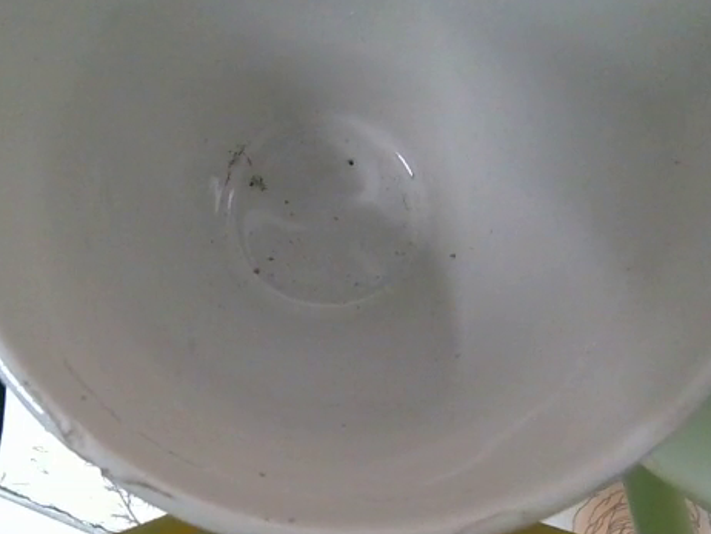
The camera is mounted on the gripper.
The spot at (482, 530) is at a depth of 2.1 inches.
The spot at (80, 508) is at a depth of 5.8 inches.
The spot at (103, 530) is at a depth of 5.8 inches.
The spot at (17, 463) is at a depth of 5.8 inches.
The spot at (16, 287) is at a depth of 2.2 inches.
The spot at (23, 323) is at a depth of 2.1 inches.
